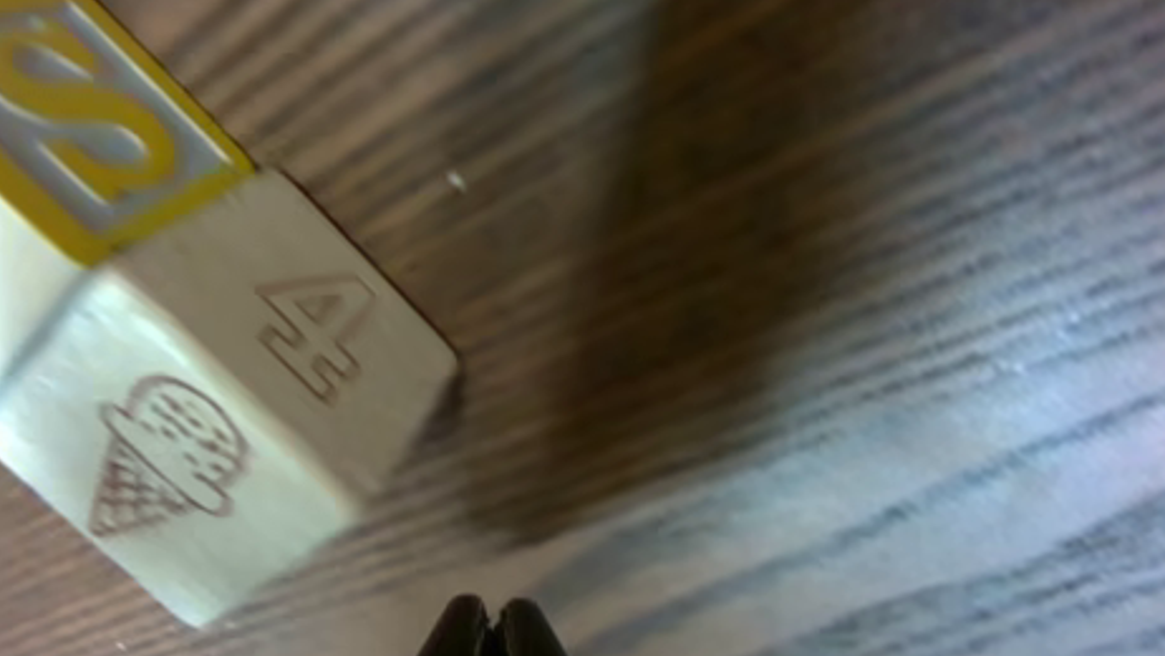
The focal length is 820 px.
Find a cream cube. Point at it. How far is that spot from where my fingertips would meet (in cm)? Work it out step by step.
Where the fingertips would meet: pixel (487, 642), depth: about 9.5 cm
Cream cube: pixel (220, 397), depth: about 7.1 cm
Ahead = object depth - fingertip depth = 7.1 - 9.5 = -2.4 cm
Right of the fingertips: about -2.3 cm
Down from the fingertips: about -3.0 cm
Distance = sqrt(ahead^2 + right^2 + down^2) = sqrt((-2.4)^2 + (-2.3)^2 + (-3.0)^2) = 4.5 cm
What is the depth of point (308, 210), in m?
0.092
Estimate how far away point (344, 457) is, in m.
0.076
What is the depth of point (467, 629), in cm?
8.3
